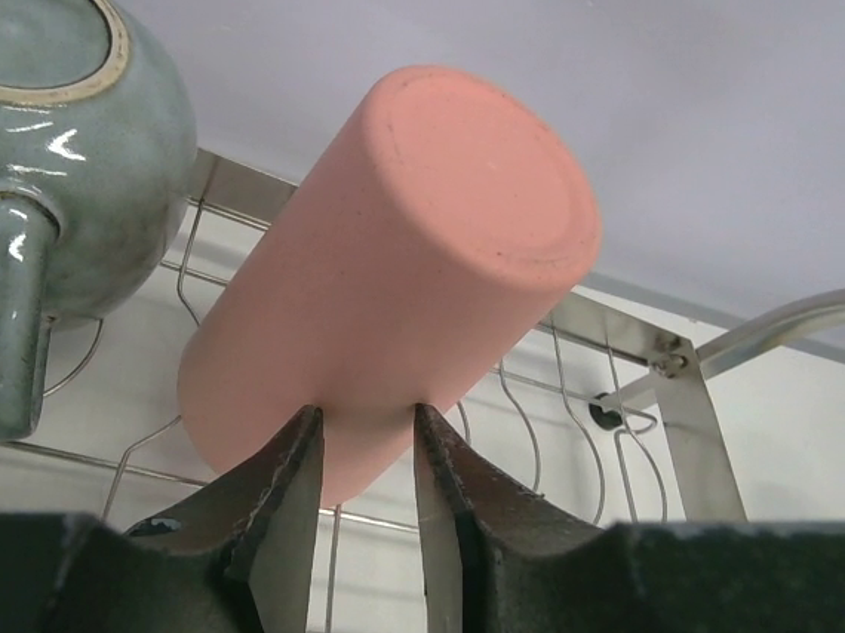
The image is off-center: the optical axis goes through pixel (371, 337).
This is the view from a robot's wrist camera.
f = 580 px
If the gripper's fingertips are the origin and the axes are the camera's (x forward, y right, z up), what are the pink mug's coordinates in cm?
=> -4.5, 1.2, 3.8
Assuming camera axes x forward, y right, z up, what's the position vector of the grey-blue cup with respect to the gripper fingertips, in cm?
=> -2.4, -7.1, 6.5
